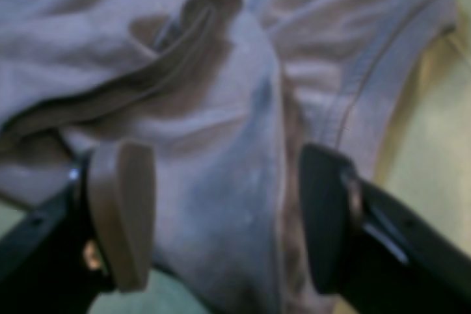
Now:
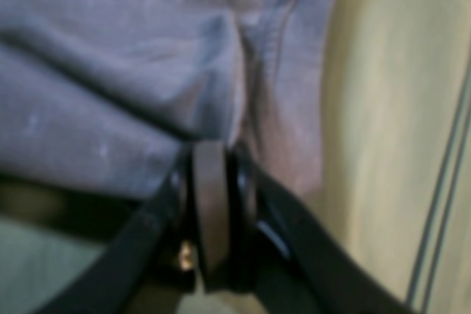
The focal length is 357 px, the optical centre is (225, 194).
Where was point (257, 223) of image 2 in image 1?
on the gripper
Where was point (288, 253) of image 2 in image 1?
on the gripper
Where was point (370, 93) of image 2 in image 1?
[463, 229]
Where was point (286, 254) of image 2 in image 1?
on the gripper
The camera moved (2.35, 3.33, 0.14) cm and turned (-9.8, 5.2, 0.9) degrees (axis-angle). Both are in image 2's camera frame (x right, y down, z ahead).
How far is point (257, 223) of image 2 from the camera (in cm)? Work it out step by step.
Match in image 1: it moves with the camera, so can't triangulate
Estimated depth ≈ 9.2 cm
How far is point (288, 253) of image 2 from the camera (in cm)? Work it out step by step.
Match in image 1: it moves with the camera, so can't triangulate
Estimated depth ≈ 7.6 cm
